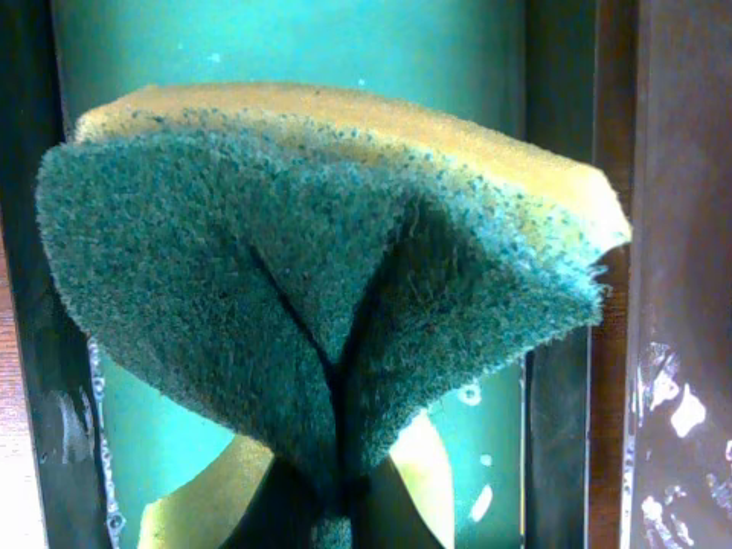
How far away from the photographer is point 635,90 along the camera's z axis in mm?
205

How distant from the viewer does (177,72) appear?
180 mm

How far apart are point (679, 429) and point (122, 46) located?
27.9 centimetres

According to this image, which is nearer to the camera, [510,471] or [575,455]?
[575,455]

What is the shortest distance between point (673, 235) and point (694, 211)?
0.044 ft

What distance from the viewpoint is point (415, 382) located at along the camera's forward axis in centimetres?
6.8

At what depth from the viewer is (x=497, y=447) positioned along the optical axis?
0.21m

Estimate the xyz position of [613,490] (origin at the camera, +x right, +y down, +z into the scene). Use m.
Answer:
(0.108, 0.094, 0.221)

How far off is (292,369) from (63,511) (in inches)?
5.87

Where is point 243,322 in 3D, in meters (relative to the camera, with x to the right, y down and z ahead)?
(-0.017, 0.007, 0.068)

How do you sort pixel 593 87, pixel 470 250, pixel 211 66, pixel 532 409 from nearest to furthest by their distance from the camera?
pixel 470 250 < pixel 593 87 < pixel 211 66 < pixel 532 409

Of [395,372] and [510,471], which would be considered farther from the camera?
[510,471]

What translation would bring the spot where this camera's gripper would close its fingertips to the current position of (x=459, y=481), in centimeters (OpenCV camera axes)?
(4.6, 5.4, 11.7)

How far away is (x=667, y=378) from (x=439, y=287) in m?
0.20

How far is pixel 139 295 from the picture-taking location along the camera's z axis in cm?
6.6

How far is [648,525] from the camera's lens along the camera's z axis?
0.753 feet

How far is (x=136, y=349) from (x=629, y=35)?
21.9cm

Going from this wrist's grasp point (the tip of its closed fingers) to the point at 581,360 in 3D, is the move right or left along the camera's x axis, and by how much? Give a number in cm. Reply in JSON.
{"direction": "right", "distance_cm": 8.1}

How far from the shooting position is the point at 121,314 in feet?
0.22

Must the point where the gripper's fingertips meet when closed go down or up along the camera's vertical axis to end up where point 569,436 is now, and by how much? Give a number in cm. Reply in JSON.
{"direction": "down", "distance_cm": 2.5}

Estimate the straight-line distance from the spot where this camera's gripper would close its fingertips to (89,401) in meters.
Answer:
0.13

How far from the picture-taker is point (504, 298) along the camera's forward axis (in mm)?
63

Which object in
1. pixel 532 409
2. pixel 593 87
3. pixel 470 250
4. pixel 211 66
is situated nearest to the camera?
pixel 470 250

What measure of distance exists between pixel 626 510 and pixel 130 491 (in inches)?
8.41

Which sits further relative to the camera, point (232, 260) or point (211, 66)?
point (211, 66)

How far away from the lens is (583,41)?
6.42 inches

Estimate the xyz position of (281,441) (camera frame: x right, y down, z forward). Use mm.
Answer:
(-12, 24, 71)
